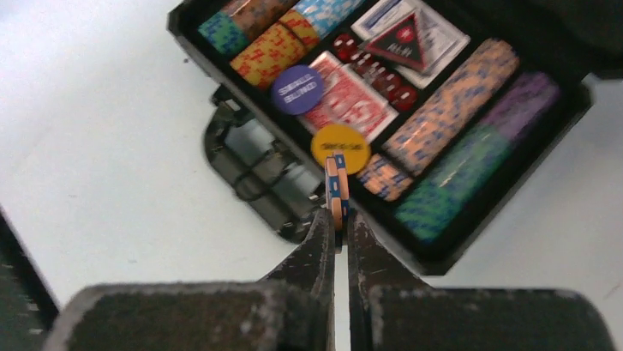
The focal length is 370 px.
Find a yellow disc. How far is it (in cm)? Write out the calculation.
Pixel: (337, 138)
Edge pixels: (313, 139), (369, 157)
Span in pixels = √((369 − 313)² + (157 − 139)²) = 59 px
Physical span ≈ 4.9 cm
Distance = focal length × physical span ÷ span in pixels = 370 × 4.9 ÷ 59 = 30.7 cm
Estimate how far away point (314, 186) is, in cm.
33.9
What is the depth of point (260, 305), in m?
0.033
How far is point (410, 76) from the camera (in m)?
0.337
